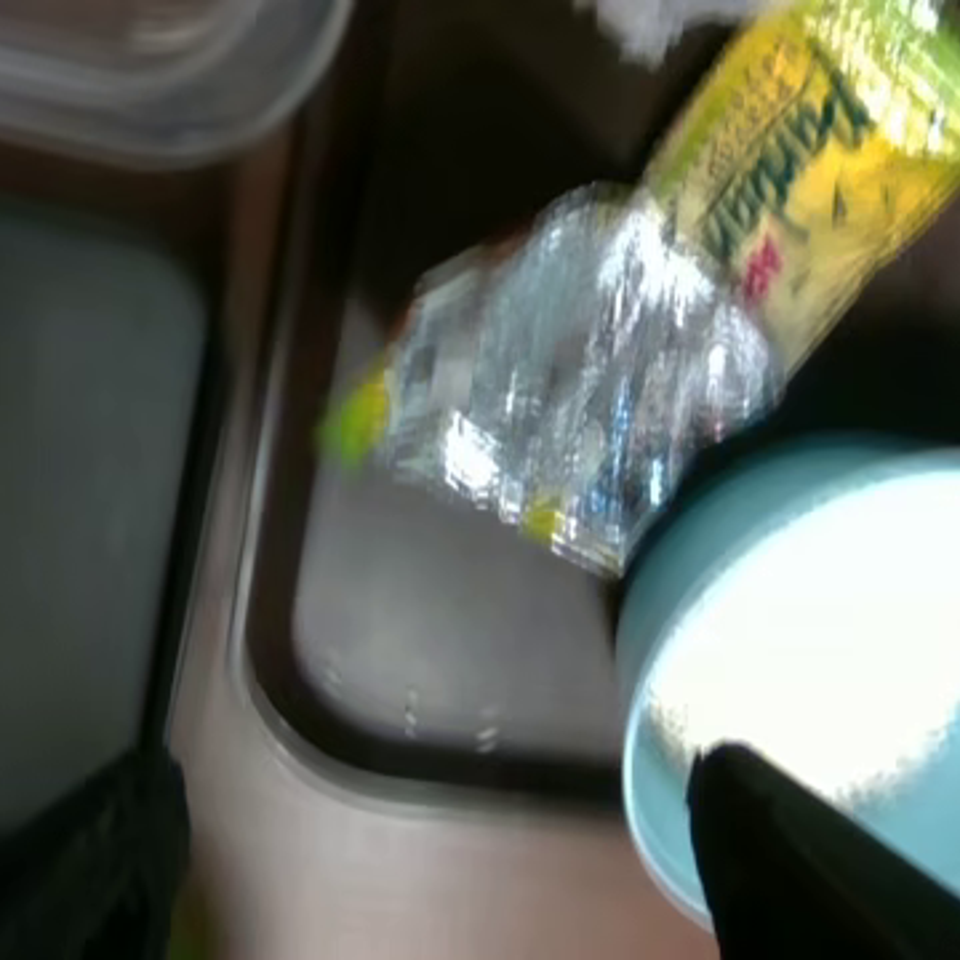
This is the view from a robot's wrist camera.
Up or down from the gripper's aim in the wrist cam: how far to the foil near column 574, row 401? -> A correction of 0.007 m up.
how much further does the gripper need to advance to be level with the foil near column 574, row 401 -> Estimated 0.101 m.
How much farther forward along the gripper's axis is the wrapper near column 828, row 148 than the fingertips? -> The wrapper near column 828, row 148 is 0.125 m ahead.
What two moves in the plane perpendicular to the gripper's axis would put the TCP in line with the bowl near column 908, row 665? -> Aligning the claw with the bowl near column 908, row 665 in gripper coordinates takes 0.126 m to the right and 0.071 m down.
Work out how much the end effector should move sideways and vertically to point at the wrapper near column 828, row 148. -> 0.085 m to the right and 0.055 m up in the gripper's frame.
